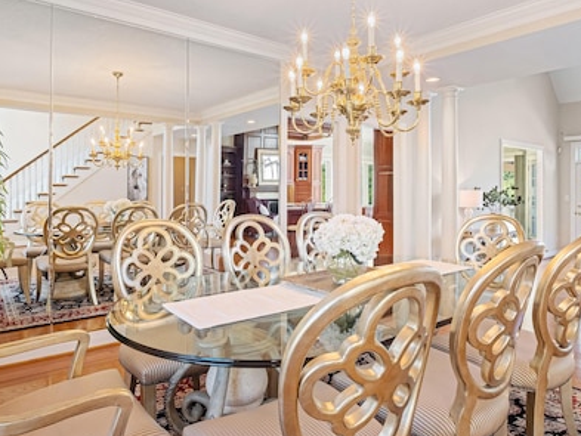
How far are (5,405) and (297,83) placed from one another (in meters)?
1.82

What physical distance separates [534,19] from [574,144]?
6226mm

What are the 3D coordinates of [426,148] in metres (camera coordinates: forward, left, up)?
(5.37, -1.69, 0.88)

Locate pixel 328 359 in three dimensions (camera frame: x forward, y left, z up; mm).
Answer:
(928, -80, -295)

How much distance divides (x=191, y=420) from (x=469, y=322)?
1.42m

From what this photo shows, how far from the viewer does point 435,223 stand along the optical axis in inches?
219

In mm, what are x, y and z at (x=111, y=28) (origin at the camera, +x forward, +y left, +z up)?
(3237, 1384, 1467)

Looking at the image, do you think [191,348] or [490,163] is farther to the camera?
[490,163]

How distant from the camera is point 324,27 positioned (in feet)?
11.8

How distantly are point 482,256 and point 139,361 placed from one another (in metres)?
2.29

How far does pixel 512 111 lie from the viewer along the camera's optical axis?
7268mm

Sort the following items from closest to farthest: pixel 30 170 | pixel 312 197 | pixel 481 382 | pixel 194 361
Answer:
1. pixel 194 361
2. pixel 481 382
3. pixel 30 170
4. pixel 312 197

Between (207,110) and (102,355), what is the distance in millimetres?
2231

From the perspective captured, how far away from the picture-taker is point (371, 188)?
7.08 m

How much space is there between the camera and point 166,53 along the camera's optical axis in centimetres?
358

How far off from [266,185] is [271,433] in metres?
3.51

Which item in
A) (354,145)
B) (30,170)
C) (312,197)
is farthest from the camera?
(312,197)

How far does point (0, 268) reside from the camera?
9.88 feet

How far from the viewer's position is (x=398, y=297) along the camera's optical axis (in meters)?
0.95

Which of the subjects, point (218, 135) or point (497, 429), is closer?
point (497, 429)

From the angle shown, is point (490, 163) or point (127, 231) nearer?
point (127, 231)

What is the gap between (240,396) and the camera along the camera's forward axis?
1.82 metres

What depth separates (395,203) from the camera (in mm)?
5614
